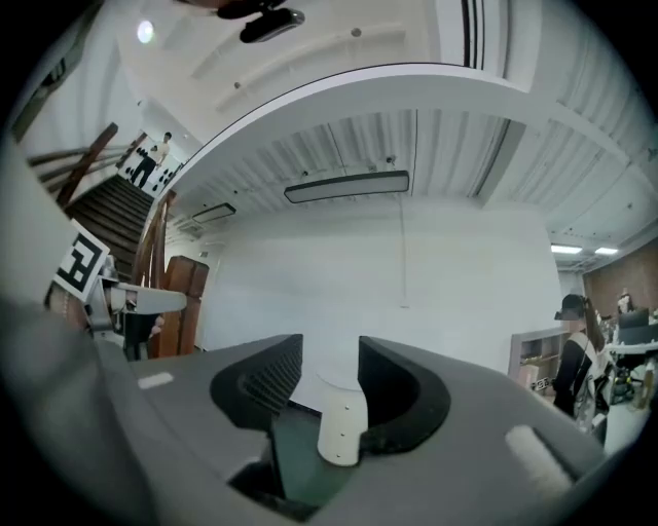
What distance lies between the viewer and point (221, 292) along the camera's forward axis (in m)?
2.172

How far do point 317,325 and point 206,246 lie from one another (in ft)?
10.200

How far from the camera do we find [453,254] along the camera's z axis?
50.30 inches

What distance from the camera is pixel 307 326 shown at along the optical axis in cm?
153.0

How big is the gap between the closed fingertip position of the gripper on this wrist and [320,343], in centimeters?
153.8

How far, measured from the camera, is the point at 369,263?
154.1 centimetres

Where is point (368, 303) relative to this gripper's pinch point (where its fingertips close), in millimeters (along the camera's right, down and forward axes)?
(352, 363, 1303)

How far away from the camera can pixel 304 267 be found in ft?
5.842

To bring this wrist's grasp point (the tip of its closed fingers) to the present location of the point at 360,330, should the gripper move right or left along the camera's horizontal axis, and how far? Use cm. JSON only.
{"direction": "right", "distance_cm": 27.0}

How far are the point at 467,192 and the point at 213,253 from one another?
13.643 ft

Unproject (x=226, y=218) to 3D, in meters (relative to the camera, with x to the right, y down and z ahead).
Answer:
(-2.107, -0.829, 2.691)

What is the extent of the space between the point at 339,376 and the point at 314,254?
132.1 centimetres

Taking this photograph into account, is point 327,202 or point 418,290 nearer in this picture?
point 418,290

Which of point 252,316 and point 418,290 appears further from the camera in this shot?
point 252,316

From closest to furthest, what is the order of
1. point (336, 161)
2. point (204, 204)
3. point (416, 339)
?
point (416, 339), point (336, 161), point (204, 204)

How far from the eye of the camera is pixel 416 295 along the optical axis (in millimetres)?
1287

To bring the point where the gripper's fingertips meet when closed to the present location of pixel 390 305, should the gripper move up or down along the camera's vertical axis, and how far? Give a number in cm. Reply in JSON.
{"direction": "down", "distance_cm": 36.9}

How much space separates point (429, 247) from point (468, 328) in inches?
33.16

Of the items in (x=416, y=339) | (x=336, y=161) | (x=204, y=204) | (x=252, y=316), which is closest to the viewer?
(x=416, y=339)

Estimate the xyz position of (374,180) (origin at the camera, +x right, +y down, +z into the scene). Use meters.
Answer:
(0.338, -0.630, 1.123)

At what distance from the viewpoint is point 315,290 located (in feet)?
5.386

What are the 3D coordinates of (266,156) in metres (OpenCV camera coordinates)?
(-0.683, -1.080, 1.373)

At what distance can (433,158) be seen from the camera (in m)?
1.113

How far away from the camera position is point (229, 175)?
162.6 cm

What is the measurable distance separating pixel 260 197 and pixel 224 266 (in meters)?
1.338

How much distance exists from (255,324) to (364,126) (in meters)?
2.364

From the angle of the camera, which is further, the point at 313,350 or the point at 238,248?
the point at 238,248
